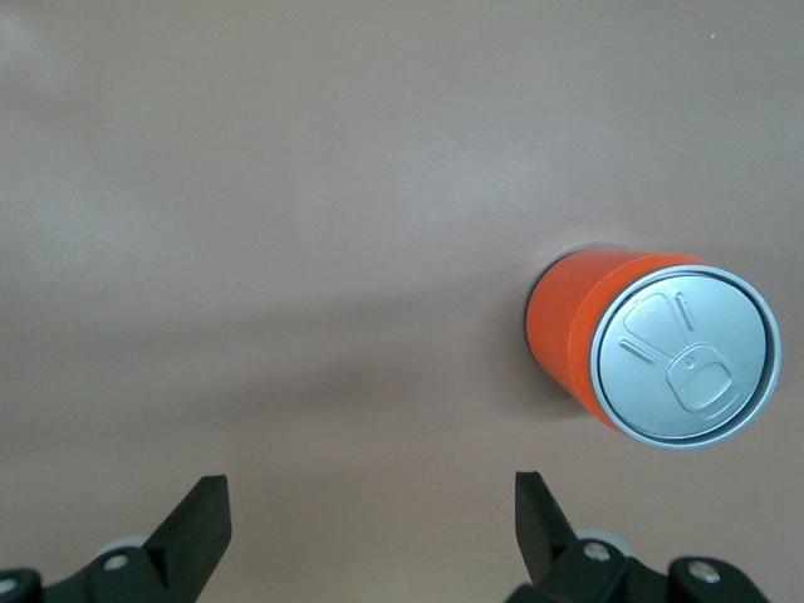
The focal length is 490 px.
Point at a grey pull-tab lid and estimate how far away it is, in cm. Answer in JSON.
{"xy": [685, 361], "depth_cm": 42.0}
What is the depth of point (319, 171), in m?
0.601
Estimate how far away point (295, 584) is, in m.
0.689
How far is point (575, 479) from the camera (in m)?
0.657
